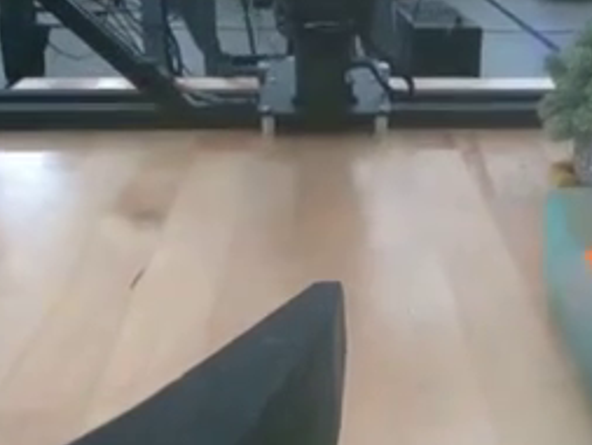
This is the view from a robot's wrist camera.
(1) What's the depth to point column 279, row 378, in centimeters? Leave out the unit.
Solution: 7.9
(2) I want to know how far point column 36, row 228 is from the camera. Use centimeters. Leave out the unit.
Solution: 56.8
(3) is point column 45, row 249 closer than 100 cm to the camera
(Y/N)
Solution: Y.
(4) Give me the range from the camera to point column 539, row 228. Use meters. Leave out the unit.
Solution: 0.542
